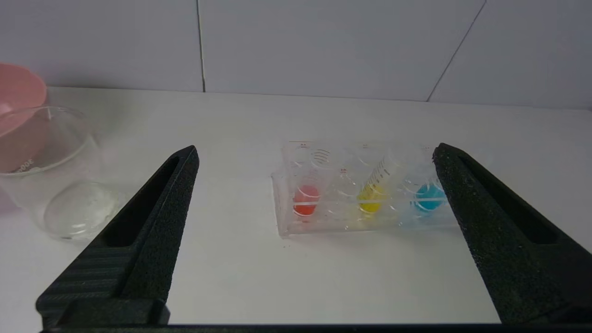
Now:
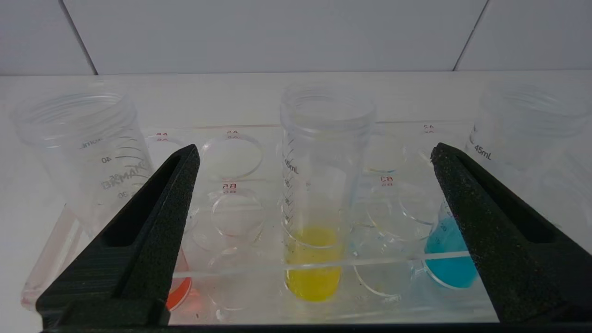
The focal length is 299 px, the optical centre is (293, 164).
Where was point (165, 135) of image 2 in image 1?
[249, 135]
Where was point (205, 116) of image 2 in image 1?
[268, 124]
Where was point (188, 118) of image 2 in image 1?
[259, 125]
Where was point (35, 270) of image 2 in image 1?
[208, 206]
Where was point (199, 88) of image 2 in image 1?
[259, 105]
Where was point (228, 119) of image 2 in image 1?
[283, 126]
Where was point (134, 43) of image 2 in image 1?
[220, 74]
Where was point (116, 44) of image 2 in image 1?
[208, 74]
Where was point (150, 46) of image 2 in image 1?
[229, 77]
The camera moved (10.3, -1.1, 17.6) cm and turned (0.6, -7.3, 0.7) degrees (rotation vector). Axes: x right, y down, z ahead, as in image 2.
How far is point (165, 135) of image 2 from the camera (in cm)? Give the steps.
Match in image 1: (249, 135)
Lens distortion: small
Corrected for the turn = (249, 135) rotated by (-0.6, 7.3, -0.7) degrees = (287, 139)
Disparity in x = 287 - 165 = 122 px
Pixels from centre = 287 - 293 = -6 px
Depth = (focal length * move right - pixels from centre * move ahead) / disparity = (299 * 10.3 - (-6) * 17.6) / 122 = (3079.7 - (-105.6)) / 122 = 3185.3 / 122 = 26.1 cm
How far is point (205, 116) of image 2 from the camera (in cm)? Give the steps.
Match in image 1: (268, 124)
Lens distortion: small
Corrected for the turn = (268, 124) rotated by (-0.6, 7.3, -0.7) degrees = (306, 127)
Disparity in x = 306 - 205 = 101 px
Pixels from centre = 306 - 293 = 13 px
Depth = (focal length * move right - pixels from centre * move ahead) / disparity = (299 * 10.3 - 13 * 17.6) / 101 = (3079.7 - 228.8) / 101 = 2850.9 / 101 = 28.2 cm
